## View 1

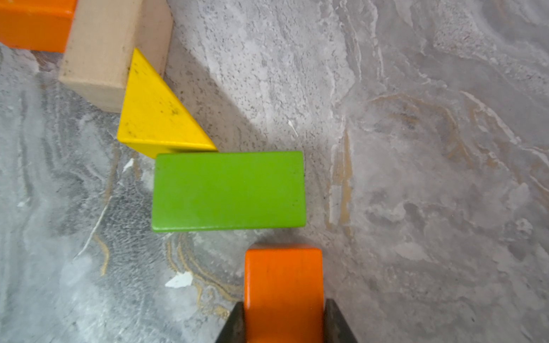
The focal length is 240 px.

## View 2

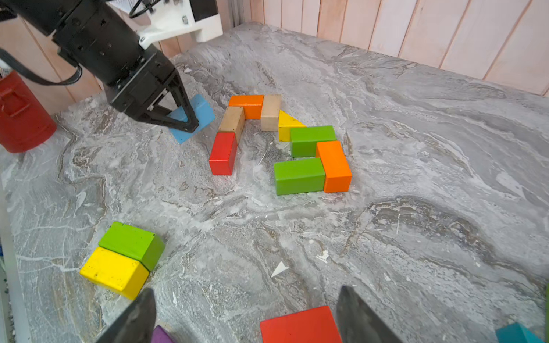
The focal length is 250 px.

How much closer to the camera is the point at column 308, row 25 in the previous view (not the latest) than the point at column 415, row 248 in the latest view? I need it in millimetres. 132
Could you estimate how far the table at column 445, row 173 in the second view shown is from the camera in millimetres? 341
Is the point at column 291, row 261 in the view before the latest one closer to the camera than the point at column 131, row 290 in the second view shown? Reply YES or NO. YES
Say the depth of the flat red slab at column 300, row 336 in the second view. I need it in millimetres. 202
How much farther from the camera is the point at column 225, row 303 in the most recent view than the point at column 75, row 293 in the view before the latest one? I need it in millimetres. 127
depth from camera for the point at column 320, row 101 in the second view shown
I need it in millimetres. 457
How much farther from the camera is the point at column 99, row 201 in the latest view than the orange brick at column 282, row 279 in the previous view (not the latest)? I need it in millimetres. 243
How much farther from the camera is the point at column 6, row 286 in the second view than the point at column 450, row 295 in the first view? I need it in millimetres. 150
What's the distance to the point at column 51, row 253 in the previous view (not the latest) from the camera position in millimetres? 120
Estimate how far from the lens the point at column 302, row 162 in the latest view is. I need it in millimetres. 320
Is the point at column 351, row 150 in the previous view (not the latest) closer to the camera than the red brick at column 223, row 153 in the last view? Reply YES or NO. YES
